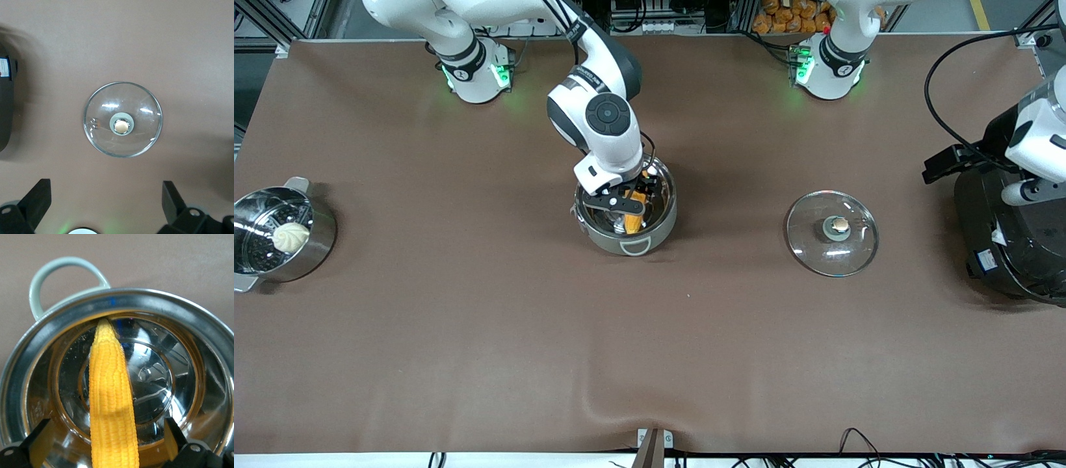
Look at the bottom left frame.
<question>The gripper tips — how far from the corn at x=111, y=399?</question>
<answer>roughly 0.018 m</answer>
